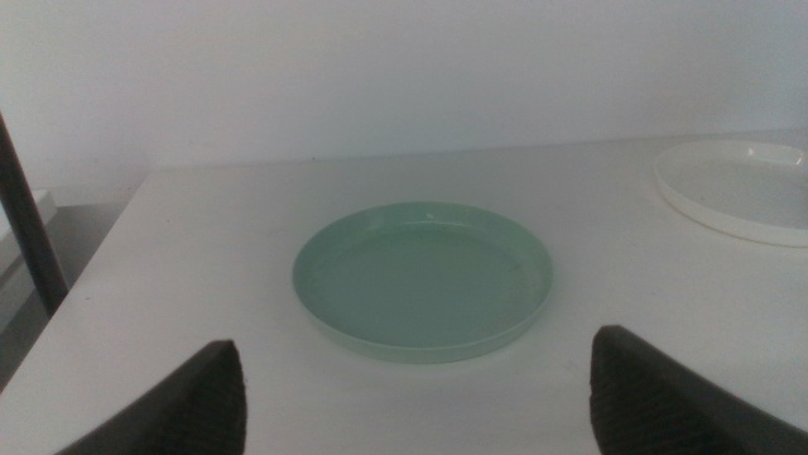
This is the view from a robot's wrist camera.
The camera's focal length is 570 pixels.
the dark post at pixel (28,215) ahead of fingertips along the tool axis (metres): 0.274
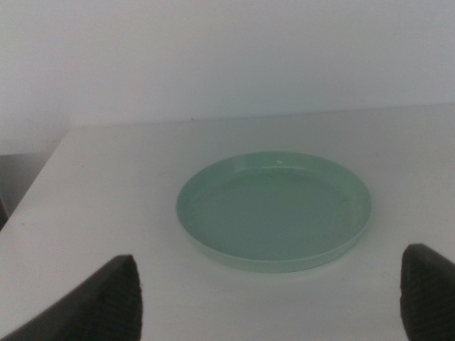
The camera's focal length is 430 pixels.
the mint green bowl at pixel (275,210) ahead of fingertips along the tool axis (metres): 0.275
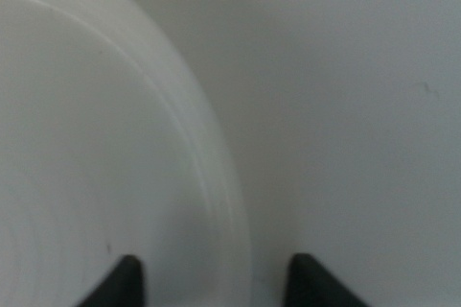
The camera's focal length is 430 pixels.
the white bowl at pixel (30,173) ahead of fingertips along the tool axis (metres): 0.021
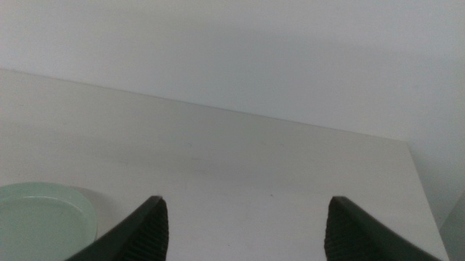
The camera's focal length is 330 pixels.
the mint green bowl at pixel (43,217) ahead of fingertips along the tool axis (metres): 0.243
